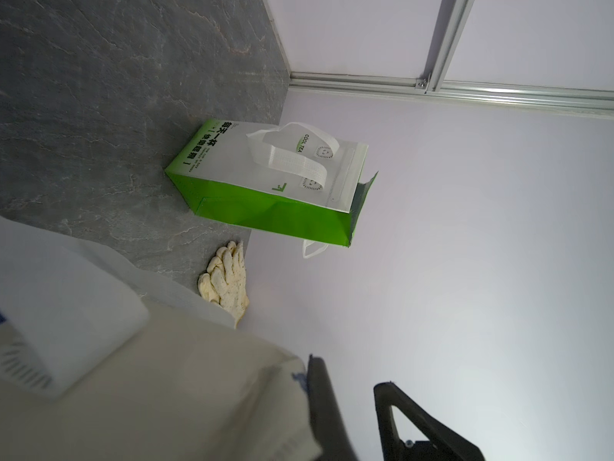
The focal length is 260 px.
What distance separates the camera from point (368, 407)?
0.65 m

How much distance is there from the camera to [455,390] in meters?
0.62

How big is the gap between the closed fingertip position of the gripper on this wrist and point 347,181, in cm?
25.9

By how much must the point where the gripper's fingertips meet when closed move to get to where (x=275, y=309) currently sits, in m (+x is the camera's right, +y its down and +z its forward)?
(-0.084, 0.155, 0.617)

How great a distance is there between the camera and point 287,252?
72.5 centimetres

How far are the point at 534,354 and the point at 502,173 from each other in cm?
39.3

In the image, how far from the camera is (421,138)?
0.69 metres

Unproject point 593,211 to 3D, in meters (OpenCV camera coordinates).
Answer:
(0.648, -0.042, 0.608)

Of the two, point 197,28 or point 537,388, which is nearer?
point 197,28

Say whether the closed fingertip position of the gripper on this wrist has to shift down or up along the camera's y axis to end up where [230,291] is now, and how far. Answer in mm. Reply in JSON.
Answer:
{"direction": "down", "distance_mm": 82}

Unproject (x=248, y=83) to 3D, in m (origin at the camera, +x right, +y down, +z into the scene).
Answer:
(-0.123, -0.286, 0.531)

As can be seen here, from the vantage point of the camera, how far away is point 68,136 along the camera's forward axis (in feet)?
0.81

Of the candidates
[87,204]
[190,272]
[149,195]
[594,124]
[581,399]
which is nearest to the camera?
[87,204]

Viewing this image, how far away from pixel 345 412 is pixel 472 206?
0.57 metres

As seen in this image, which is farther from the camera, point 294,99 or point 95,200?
point 294,99

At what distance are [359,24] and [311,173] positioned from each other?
46.4cm

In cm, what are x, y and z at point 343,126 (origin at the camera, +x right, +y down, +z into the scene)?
(10.2, -27.8, 73.6)

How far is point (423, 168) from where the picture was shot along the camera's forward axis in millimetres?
686

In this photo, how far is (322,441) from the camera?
63 mm

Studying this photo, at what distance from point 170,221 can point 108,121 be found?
154 millimetres

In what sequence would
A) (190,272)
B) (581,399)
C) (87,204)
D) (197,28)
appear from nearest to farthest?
(87,204) < (197,28) < (190,272) < (581,399)

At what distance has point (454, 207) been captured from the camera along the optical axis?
66.1 cm

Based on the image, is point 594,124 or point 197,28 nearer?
point 197,28

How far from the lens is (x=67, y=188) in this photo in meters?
0.26

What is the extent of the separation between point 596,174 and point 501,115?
9.31 inches

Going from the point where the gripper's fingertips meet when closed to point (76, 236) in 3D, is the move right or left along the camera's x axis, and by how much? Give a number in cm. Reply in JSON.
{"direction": "left", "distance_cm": 24.7}

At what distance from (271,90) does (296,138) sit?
14.67 inches
